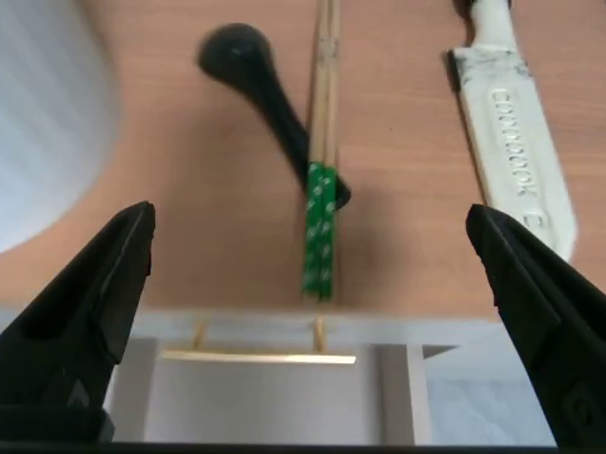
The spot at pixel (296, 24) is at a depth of 13.4 inches.
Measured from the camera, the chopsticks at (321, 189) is 9.5 inches away.
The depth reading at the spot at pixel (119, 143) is 10.3 inches.
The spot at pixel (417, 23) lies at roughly 13.9 inches from the camera.
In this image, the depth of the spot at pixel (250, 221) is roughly 9.8 inches.
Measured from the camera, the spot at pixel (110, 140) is 10.0 inches away.
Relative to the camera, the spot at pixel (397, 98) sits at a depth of 12.1 inches.
